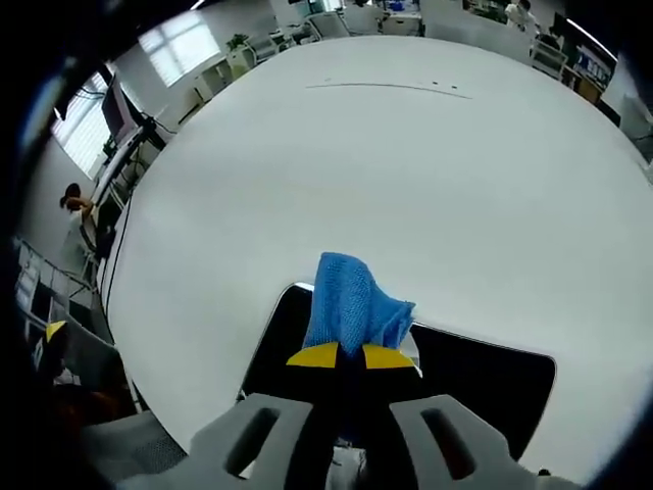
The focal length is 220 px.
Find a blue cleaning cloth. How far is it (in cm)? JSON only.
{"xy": [352, 303], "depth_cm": 11.2}
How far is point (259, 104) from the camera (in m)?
0.348
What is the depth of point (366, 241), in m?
0.168
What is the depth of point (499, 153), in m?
0.181
